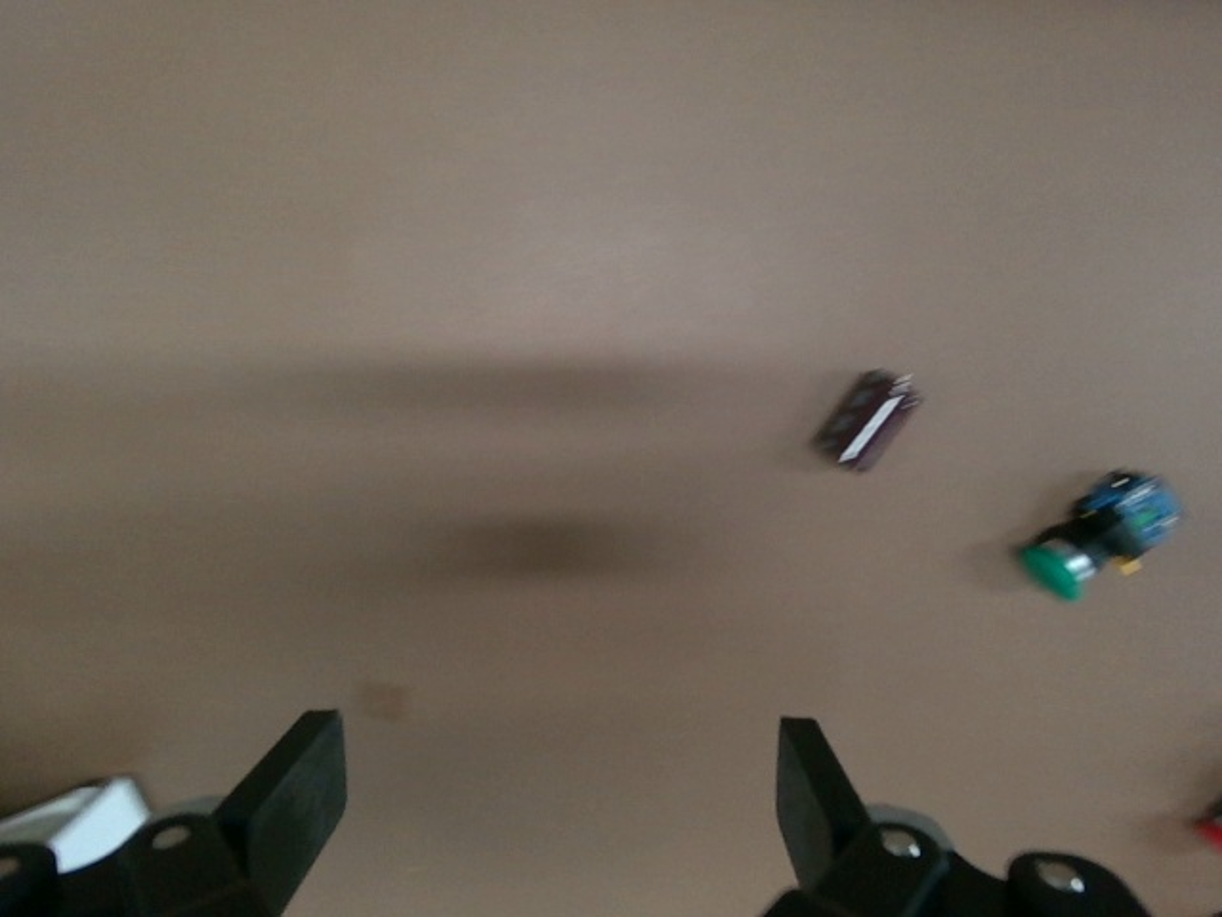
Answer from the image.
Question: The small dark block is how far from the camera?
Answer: ~39.3 centimeters.

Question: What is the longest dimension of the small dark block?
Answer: ~5.8 centimeters.

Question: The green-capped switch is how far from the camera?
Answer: ~41.2 centimeters.

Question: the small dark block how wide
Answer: ~3.6 centimeters.

